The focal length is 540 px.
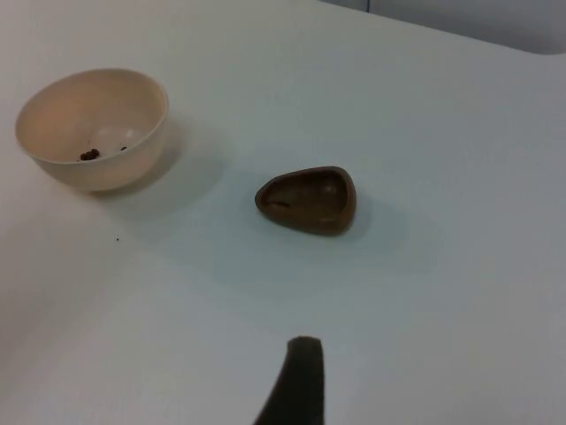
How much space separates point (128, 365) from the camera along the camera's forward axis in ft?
1.381

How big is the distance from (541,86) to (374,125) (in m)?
0.208

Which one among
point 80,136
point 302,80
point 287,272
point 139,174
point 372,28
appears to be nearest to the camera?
point 287,272

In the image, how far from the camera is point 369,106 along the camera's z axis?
0.620 m

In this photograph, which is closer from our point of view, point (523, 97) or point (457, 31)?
point (523, 97)

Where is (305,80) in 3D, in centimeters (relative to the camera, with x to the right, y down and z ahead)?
(2.9, -18.0, 66.0)

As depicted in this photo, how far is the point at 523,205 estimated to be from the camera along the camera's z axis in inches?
20.19

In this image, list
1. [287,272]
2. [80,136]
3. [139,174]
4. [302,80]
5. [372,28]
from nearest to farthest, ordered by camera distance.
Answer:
[287,272], [139,174], [80,136], [302,80], [372,28]

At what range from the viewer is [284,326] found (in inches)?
17.22

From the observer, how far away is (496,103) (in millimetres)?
616

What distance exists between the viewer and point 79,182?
499 mm

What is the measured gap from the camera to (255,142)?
588 mm

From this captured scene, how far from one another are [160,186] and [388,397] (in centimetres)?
30.3

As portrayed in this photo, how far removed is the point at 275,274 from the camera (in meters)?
0.472

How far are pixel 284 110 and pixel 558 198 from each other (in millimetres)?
301

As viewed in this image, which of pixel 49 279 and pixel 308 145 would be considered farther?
pixel 308 145

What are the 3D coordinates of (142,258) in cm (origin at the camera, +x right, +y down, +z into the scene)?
(-12.6, 2.8, 48.9)

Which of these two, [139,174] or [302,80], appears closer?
[139,174]

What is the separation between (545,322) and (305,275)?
195 millimetres

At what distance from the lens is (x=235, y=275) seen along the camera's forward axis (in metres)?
0.473

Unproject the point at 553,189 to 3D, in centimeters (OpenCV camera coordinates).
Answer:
(26.1, -3.7, 52.5)

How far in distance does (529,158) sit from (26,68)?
0.610 meters

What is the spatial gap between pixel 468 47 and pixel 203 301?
482mm
